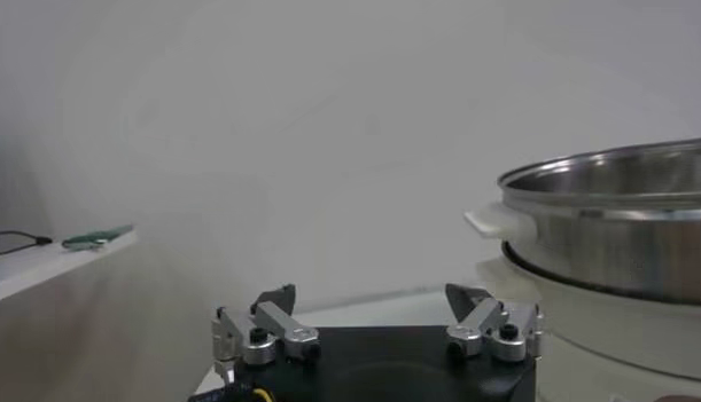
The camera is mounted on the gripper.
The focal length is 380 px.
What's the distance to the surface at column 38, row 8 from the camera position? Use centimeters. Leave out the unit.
65.2
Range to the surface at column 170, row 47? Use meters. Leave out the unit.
0.650
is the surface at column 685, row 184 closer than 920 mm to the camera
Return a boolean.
True
